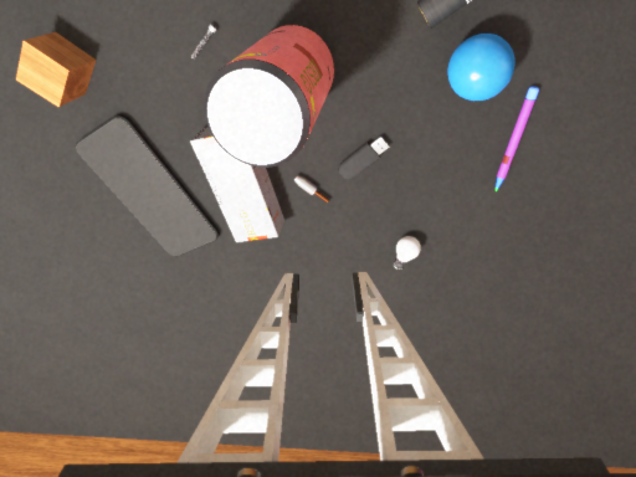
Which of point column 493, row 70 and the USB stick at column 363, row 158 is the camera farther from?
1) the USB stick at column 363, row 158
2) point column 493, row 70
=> 1
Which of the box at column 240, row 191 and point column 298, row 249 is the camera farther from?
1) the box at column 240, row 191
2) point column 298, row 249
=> 2
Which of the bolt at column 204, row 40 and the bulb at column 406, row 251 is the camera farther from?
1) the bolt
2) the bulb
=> 2
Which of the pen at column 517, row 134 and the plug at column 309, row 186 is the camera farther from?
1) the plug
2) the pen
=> 1
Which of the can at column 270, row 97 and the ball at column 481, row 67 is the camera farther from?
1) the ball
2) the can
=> 1
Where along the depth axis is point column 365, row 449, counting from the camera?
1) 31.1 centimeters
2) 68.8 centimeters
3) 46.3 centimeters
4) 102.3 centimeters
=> 2
